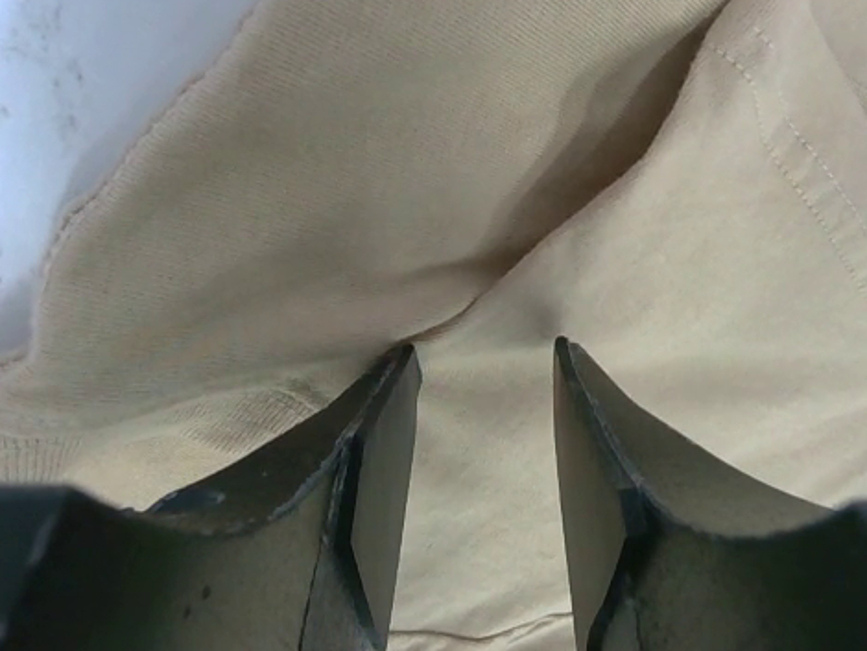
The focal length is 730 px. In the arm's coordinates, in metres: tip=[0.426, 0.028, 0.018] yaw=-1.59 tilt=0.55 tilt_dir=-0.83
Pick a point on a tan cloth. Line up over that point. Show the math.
Tan cloth: pixel (469, 139)
Where the gripper would land: (470, 350)
Error right in the image: about 0.000 m
Error up in the image: about 0.046 m
Image right, in the arm's axes = (cos(yaw), sin(yaw)) = (cos(-1.59), sin(-1.59)) = (-0.019, -1.000)
Image up, in the arm's axes = (-sin(yaw), cos(yaw)) = (1.000, -0.019)
Move = error right * image right + error up * image up = 0.000 * (-0.019, -1.000) + 0.046 * (1.000, -0.019) = (0.046, -0.001) m
Target = tip + move = (0.426, 0.028) + (0.046, -0.001) = (0.472, 0.027) m
Distance to move = sqrt(0.046^2 + (-0.001)^2) = 0.046 m
Lined up before the move (within 0.02 m)? 0.046 >= 0.02, so no
